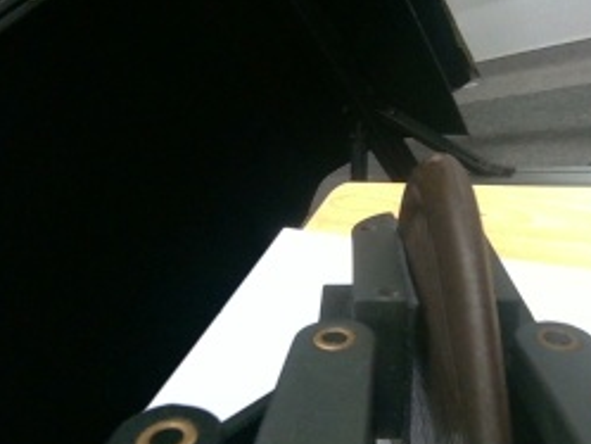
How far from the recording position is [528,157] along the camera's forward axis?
4.720 feet

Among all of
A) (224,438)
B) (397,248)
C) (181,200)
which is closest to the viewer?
(224,438)

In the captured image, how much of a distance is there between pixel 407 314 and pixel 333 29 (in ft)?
4.668

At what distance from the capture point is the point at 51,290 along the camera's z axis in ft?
3.556

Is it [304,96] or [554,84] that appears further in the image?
[554,84]

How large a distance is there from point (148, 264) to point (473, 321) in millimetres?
1188

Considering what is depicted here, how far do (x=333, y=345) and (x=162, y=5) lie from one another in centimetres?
121.8

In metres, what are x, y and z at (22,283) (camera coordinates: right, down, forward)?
(-0.513, 0.118, 1.053)

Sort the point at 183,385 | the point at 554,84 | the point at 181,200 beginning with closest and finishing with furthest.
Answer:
1. the point at 183,385
2. the point at 181,200
3. the point at 554,84

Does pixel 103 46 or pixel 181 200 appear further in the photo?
pixel 181 200

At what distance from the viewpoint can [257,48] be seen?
1.326 meters

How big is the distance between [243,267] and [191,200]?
225mm

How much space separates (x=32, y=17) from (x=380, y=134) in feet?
3.046

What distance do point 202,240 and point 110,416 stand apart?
17.05 inches

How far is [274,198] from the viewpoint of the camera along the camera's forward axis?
1410mm

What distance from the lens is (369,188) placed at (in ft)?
2.024

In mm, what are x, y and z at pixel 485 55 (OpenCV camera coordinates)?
(714, -626, 1871)

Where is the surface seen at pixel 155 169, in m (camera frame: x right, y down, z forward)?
(-0.304, -0.115, 1.194)

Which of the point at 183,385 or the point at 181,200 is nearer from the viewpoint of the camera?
the point at 183,385

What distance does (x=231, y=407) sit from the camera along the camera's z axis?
467 millimetres

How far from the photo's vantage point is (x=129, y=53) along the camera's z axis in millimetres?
1130

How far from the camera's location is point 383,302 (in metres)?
0.080

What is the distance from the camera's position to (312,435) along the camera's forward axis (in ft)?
0.184
